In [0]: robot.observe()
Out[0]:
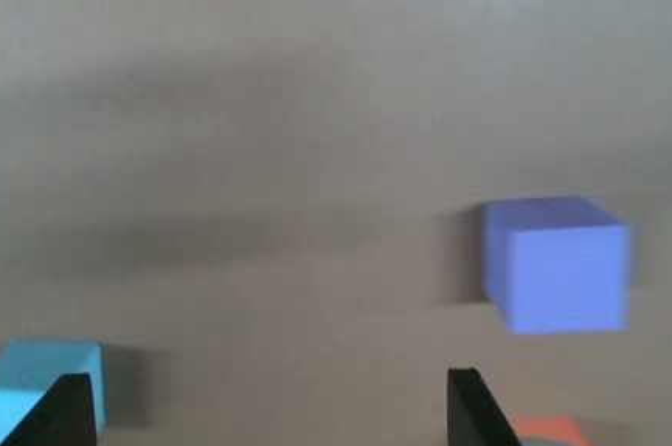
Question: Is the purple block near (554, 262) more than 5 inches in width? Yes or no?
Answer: No.

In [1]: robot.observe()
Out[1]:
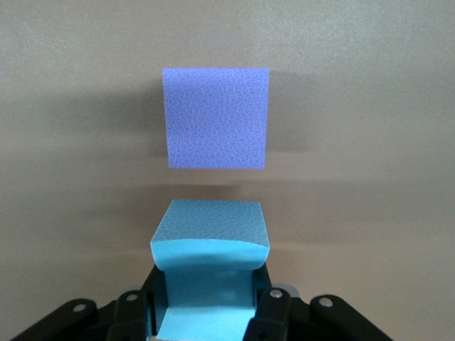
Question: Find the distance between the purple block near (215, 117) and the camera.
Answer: The purple block near (215, 117) sits about 6.1 inches away.

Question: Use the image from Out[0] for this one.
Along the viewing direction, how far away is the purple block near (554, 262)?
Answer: About 12.6 inches.

